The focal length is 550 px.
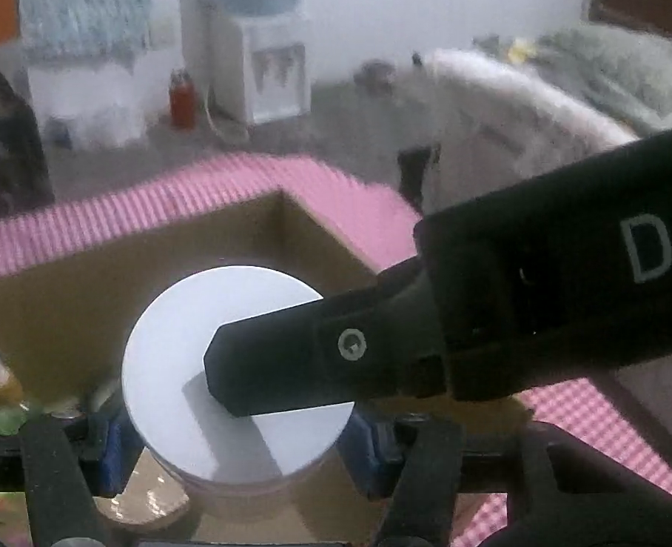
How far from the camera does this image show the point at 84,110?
5.228 feet

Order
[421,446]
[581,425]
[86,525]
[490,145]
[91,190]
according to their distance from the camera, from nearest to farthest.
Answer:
[86,525]
[421,446]
[581,425]
[490,145]
[91,190]

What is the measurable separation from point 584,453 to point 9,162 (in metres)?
1.167

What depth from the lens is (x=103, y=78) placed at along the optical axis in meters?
1.580

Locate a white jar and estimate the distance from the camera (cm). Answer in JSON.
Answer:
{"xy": [167, 358], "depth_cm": 10.7}

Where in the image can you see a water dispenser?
(260, 17)

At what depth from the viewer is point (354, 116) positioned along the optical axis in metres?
1.829

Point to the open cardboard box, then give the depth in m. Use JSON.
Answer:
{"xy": [19, 306], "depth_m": 0.280}

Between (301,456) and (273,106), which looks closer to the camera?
(301,456)

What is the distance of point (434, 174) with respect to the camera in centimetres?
85.5

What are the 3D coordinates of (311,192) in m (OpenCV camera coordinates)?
(-0.023, -0.079, 0.538)

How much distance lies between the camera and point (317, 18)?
185.6 cm

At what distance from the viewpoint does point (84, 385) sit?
13.05 inches

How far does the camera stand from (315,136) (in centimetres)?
169.9

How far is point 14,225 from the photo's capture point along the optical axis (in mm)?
438

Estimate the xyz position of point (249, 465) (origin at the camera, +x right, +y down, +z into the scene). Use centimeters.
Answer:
(-1.6, 3.6, 10.1)

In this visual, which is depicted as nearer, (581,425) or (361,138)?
(581,425)

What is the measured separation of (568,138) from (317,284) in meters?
0.414

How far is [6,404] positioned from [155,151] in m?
1.434

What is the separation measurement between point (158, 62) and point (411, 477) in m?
1.823
